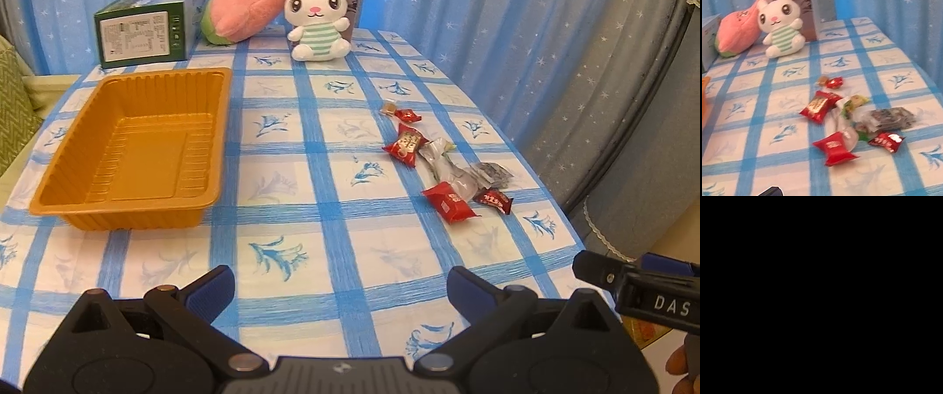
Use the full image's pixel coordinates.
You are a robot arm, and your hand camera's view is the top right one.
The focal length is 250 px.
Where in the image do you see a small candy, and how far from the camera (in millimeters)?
(833, 80), 532 millimeters

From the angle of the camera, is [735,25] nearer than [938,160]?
No

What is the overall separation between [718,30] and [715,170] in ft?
1.762

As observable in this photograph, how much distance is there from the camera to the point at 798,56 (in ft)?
2.269

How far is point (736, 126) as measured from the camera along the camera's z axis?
484mm

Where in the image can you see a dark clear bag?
(891,117)

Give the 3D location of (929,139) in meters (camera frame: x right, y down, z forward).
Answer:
(0.164, 0.062, 0.363)

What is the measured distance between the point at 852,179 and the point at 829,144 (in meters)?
0.060

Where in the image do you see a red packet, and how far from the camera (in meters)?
(835, 148), 0.352 meters

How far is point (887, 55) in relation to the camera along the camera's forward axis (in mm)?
615

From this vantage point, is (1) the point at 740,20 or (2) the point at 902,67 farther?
(1) the point at 740,20

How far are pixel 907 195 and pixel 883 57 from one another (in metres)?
0.387

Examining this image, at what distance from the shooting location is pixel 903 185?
11.97 inches

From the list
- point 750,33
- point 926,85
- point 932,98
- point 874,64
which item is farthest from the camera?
point 750,33

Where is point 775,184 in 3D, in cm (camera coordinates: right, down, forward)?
(-7.0, 12.2, 34.8)

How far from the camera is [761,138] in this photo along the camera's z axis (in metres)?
0.441

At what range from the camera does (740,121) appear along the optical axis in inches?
19.56

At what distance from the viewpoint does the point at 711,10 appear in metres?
1.016

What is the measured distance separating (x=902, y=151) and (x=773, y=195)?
28.2cm

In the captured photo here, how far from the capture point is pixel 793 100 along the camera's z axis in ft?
1.710
